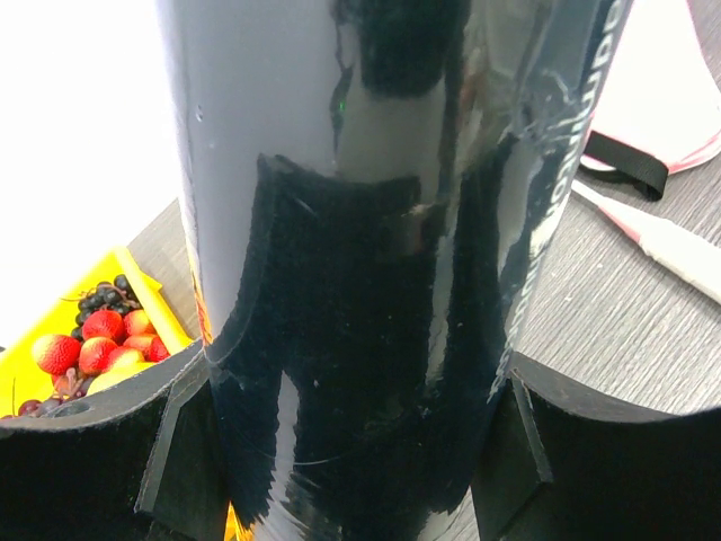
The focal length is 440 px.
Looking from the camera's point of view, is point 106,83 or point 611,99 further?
point 106,83

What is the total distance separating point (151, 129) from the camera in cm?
60.6

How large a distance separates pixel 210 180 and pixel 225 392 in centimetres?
4.3

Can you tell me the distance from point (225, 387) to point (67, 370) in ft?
1.359

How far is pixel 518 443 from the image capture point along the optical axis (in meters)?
0.082

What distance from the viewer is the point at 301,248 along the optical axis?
0.061 metres

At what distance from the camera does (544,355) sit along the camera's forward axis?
0.305m

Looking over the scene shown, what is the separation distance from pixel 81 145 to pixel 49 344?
0.965 feet

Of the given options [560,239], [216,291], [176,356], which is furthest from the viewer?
[560,239]

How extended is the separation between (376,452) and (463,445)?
0.066 feet

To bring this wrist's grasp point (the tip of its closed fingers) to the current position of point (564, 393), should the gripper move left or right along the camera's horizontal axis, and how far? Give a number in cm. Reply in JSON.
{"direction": "right", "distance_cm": 4.1}

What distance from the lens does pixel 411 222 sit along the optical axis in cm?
5.9

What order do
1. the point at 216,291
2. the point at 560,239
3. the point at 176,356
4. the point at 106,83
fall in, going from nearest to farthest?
the point at 216,291 < the point at 176,356 < the point at 560,239 < the point at 106,83

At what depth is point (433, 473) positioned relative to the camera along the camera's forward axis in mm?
87

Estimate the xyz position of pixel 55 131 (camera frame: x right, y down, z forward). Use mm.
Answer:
(-381, -177, 545)

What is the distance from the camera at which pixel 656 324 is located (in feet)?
0.934

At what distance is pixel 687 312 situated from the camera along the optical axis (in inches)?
11.04

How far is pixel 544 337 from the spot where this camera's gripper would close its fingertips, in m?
0.211

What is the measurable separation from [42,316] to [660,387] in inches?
23.90

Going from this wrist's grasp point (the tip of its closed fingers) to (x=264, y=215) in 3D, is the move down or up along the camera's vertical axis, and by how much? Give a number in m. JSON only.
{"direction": "up", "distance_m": 0.026}

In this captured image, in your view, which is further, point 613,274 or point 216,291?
point 613,274

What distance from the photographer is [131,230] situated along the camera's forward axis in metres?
0.653

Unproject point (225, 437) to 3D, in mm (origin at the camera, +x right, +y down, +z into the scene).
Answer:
(-29, 35, 94)

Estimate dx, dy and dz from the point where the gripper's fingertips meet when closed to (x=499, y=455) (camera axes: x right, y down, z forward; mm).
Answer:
(33, 21, -55)

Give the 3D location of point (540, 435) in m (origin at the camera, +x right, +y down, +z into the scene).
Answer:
(0.030, 0.027, 0.074)

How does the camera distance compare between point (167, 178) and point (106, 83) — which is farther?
point (167, 178)

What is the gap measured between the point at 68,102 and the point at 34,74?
4.0 cm
